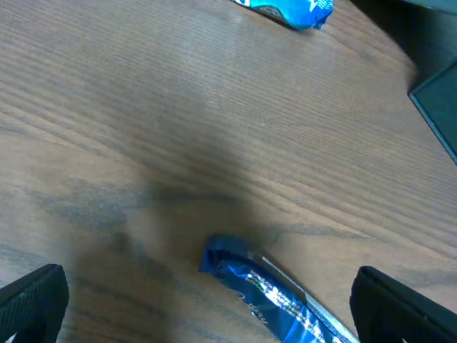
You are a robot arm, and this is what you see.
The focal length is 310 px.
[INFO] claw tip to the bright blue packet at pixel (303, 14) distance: 26.3 cm
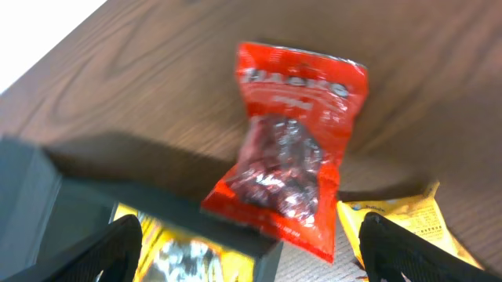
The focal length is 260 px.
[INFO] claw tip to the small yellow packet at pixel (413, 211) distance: 14.0 cm
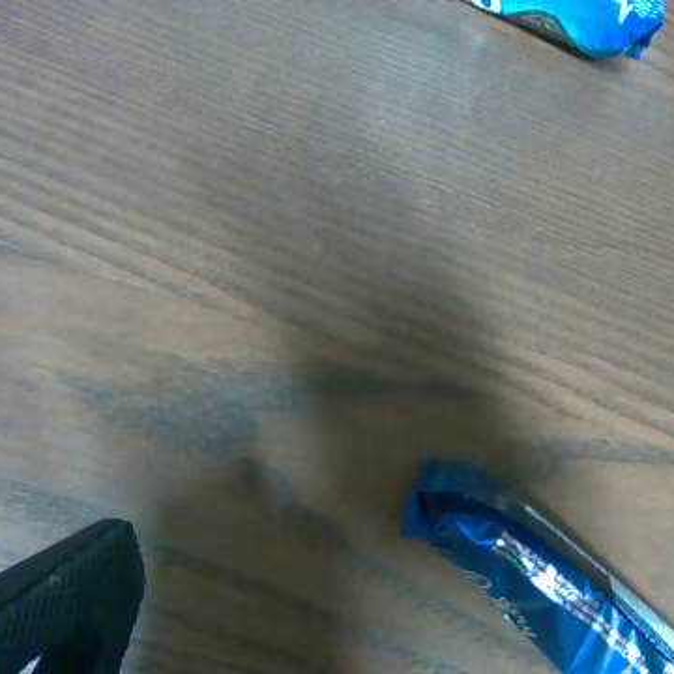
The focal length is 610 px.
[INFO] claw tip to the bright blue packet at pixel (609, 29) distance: 26.2 cm
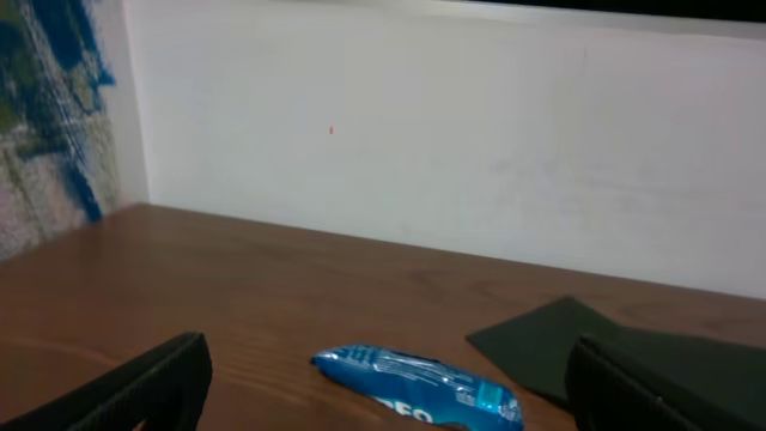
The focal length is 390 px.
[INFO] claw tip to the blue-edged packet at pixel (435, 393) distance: 25.1 cm
